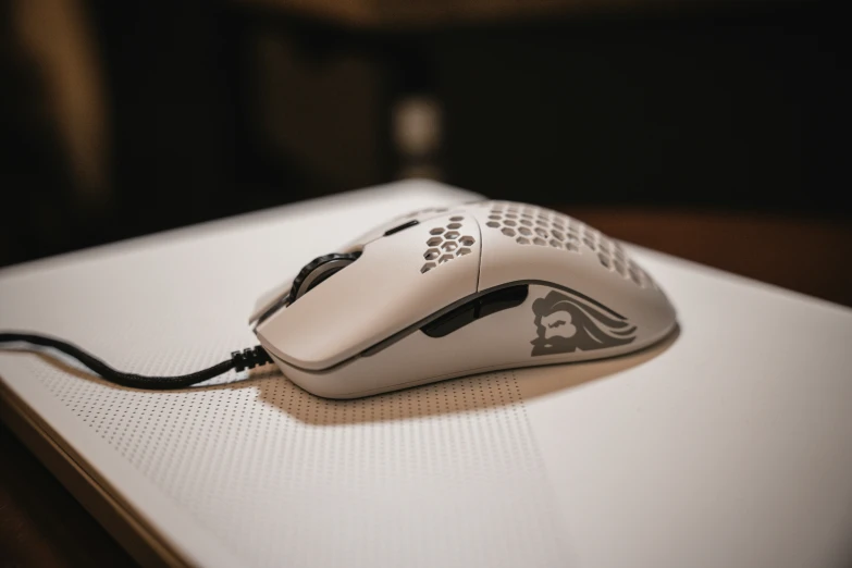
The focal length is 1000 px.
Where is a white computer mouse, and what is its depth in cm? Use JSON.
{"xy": [460, 303], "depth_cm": 26.8}
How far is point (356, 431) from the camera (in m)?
0.259
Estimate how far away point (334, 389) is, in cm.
26.7
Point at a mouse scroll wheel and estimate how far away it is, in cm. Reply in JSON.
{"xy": [319, 272], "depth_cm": 27.8}
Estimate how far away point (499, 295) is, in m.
0.273
